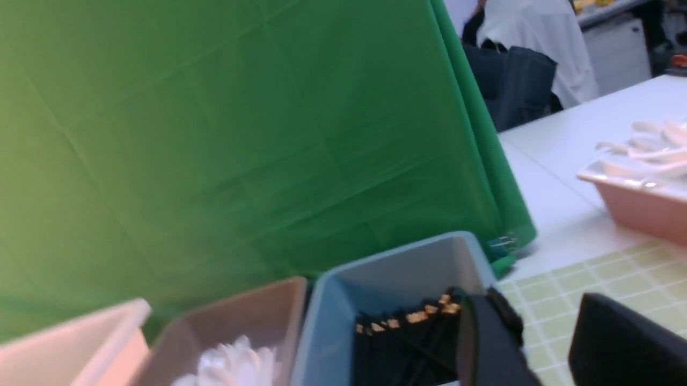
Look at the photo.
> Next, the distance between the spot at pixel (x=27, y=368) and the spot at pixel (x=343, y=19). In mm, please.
approx. 715 millimetres
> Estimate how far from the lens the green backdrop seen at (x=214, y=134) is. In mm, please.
approx. 674 millimetres
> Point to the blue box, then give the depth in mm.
(x=397, y=268), 686 millimetres
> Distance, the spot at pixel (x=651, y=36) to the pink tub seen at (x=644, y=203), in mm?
approx. 2532 millimetres
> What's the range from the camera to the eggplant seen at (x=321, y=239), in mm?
eggplant not found
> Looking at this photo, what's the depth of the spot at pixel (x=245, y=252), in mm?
approx. 745 millimetres
